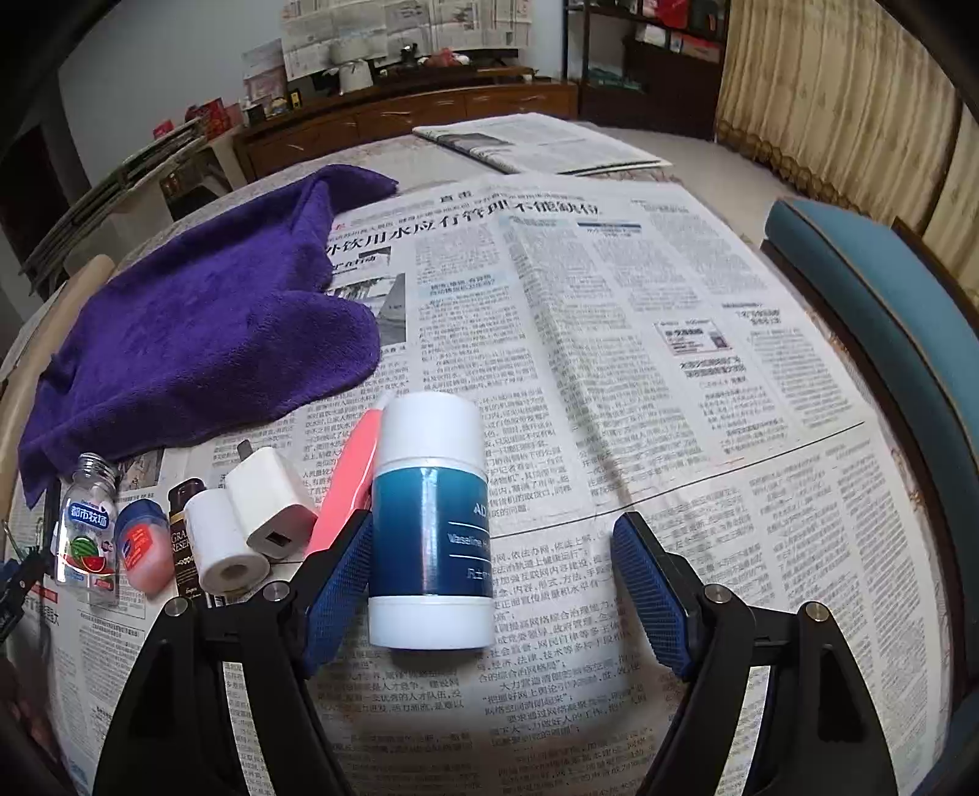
The estimated width of the blue-white bottle seen at column 429, row 565 is 3.3 cm.
Weighing the purple towel against the white plug for camera distance, the nearer is the white plug.
Along the camera's viewing axis, the blue-white bottle seen at column 429, row 565 is 9.2 cm out.
